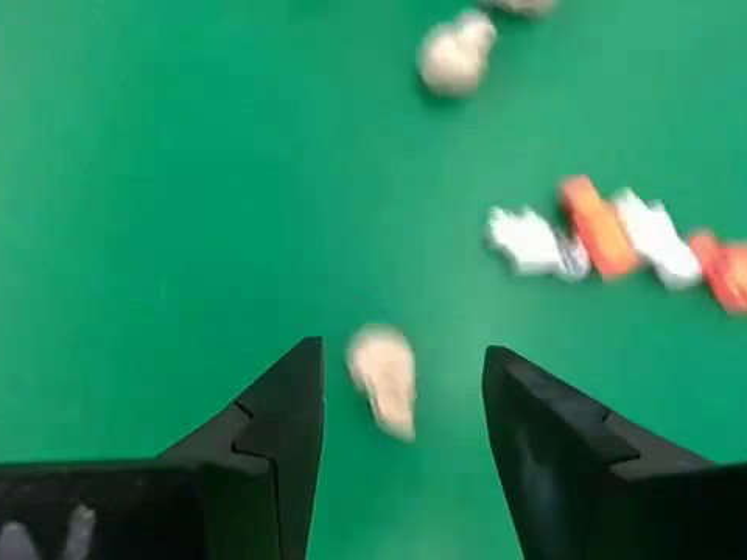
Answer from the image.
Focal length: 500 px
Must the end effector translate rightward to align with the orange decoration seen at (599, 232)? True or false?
true

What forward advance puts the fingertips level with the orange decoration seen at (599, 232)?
10.0 cm

